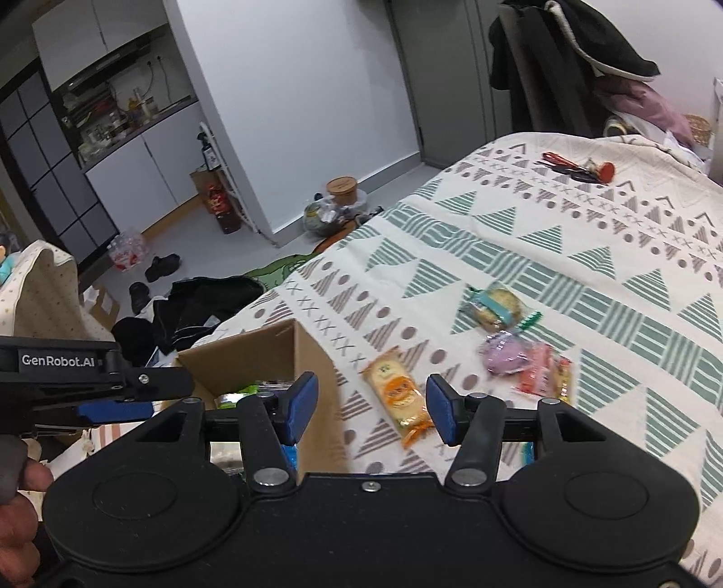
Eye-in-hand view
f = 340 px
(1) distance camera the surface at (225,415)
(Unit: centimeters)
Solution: About 9 centimeters.
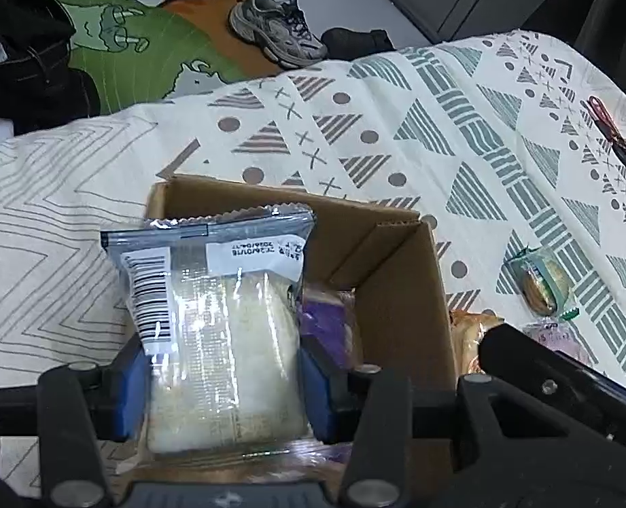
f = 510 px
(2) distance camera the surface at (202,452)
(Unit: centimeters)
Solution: About 12 centimeters.
